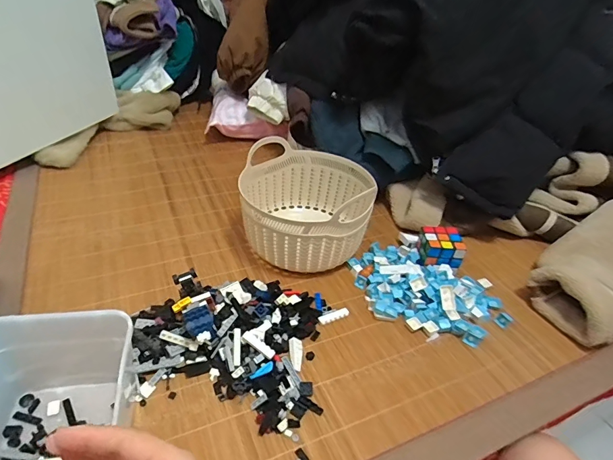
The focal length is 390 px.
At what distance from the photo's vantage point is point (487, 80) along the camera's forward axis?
2.295ft

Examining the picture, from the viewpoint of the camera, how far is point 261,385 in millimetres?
469

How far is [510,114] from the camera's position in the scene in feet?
2.339

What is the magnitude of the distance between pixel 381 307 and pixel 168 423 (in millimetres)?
325

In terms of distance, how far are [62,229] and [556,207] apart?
91.9cm

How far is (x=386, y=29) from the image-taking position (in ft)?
2.129

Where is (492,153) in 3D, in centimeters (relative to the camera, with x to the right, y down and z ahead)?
(33.1, -13.7, 71.4)

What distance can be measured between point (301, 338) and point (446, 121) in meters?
0.458

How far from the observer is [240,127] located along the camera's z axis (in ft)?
3.196

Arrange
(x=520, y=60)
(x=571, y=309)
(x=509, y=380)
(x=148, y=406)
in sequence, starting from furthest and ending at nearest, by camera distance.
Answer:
(x=520, y=60)
(x=571, y=309)
(x=509, y=380)
(x=148, y=406)

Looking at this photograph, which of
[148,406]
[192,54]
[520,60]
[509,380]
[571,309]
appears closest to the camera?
[148,406]

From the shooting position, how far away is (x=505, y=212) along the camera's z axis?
711 millimetres

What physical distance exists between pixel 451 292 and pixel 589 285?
0.189 m

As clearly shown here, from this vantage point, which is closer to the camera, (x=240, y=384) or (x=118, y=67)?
(x=240, y=384)

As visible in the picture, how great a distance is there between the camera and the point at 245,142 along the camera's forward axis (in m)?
1.009

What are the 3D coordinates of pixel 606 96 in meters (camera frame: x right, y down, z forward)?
(0.551, -0.247, 0.746)

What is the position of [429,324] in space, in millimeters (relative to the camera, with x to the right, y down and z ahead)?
(177, 136, 575)

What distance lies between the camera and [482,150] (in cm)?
71.2

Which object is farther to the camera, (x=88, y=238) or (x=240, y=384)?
(x=88, y=238)

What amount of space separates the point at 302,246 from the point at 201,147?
50.8cm

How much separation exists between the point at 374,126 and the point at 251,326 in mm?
464

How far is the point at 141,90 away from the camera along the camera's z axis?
1.020 meters
